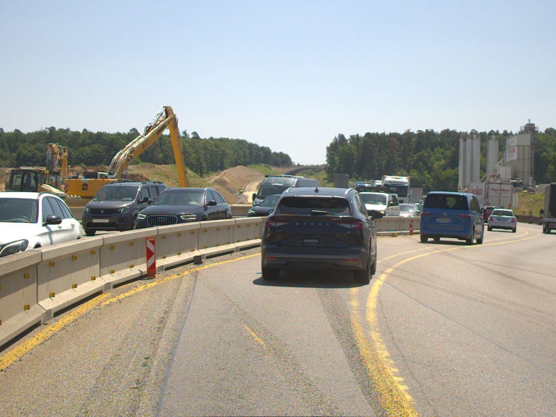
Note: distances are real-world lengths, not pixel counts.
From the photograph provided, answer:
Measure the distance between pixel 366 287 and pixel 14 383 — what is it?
418 inches

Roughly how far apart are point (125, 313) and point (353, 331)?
294cm

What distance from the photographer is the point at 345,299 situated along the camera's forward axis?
55.8ft

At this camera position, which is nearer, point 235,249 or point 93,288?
point 93,288

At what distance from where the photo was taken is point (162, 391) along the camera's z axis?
8935 millimetres

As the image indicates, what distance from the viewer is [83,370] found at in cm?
983

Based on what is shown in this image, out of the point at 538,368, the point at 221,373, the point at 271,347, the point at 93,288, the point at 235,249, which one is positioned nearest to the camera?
the point at 221,373

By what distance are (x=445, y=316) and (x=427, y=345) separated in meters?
3.25

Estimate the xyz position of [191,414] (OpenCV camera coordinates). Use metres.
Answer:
(-0.58, 1.37, 7.94)

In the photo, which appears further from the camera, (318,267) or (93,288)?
(318,267)

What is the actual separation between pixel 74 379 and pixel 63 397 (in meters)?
0.72

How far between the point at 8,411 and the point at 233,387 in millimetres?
1827

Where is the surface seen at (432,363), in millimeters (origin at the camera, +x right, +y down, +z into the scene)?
(1416, 1409, 10896)

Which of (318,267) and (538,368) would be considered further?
(318,267)

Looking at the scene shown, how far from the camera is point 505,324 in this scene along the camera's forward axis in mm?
14439

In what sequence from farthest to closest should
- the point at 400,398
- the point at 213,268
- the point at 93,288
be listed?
the point at 213,268 > the point at 93,288 > the point at 400,398

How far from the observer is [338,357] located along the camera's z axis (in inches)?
430

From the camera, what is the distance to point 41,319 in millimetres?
12544

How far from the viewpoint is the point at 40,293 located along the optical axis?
42.2 ft

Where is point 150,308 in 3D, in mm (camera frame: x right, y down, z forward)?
(-1596, 1250, 14969)

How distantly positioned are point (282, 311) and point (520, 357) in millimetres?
4091

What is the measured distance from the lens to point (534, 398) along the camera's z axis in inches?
358

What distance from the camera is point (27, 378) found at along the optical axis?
9.43 m
